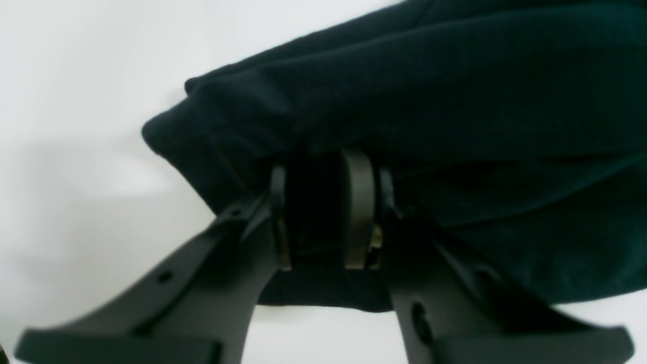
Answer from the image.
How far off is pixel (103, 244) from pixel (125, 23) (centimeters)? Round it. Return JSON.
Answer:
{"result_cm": 11}
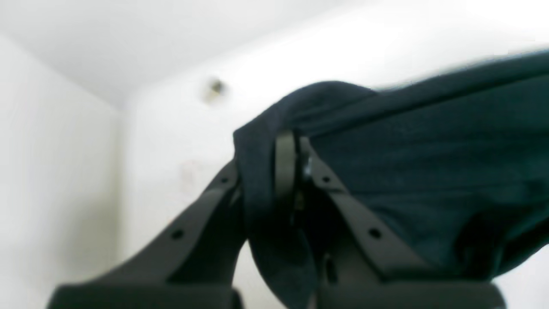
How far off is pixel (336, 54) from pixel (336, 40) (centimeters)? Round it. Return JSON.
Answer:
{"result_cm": 4}
